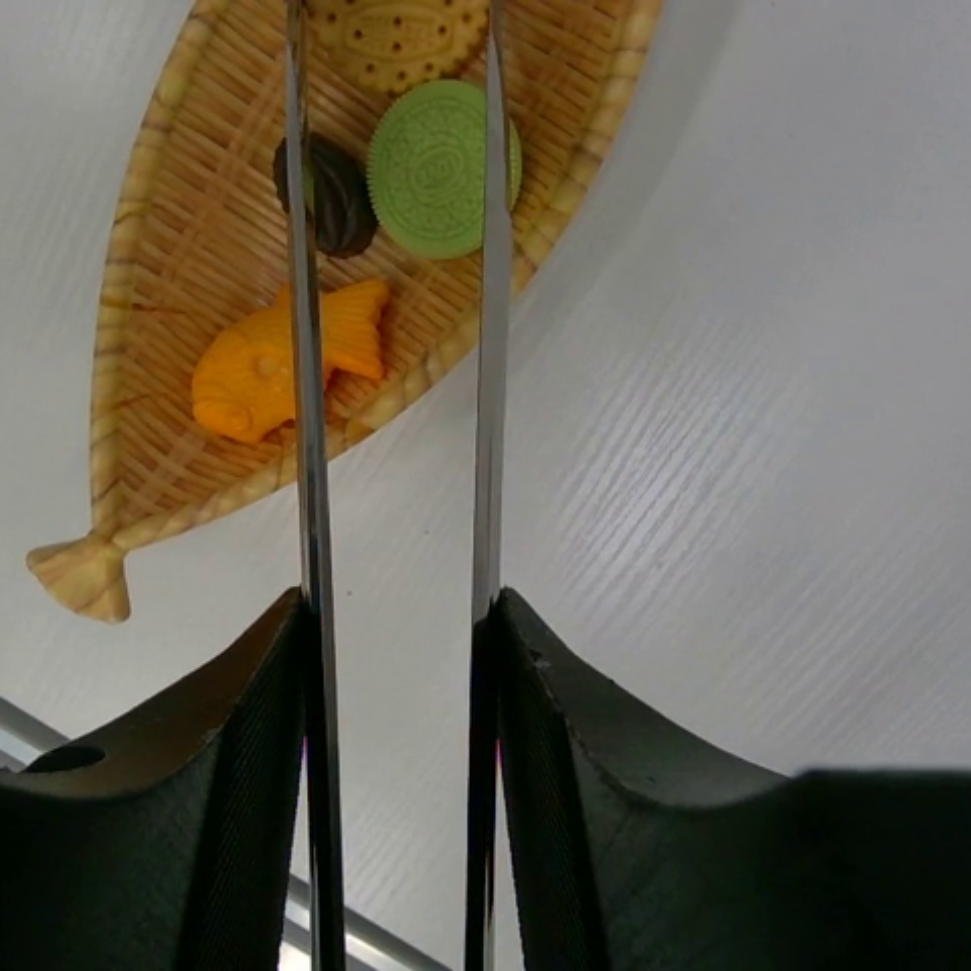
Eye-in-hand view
Would the tool's pointing direction hit within 30 millimetres of the orange fish-shaped tray @ (199,233)?
nope

The food @ (391,45): nearer than 100 millimetres to the end effector's fingertips?
nope

camera to the orange fish-shaped tray @ (199,233) distance pls
about 221 millimetres

